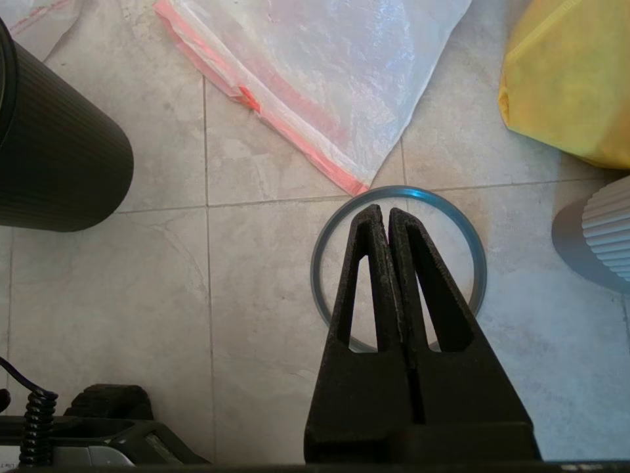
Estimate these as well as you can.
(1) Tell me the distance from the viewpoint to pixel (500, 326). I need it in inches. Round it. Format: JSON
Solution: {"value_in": 23}
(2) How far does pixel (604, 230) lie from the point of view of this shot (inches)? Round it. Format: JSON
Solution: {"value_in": 18}
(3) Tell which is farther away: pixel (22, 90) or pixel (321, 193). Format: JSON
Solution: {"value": "pixel (321, 193)"}
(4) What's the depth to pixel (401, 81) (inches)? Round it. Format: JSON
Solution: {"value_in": 24}
